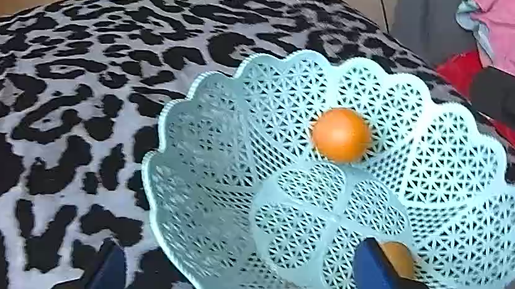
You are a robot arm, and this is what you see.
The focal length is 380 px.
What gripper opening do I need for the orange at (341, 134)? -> 1.5 inches.
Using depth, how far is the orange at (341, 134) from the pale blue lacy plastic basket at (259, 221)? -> 3.0 inches.
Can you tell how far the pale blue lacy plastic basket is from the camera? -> 9.0 inches.
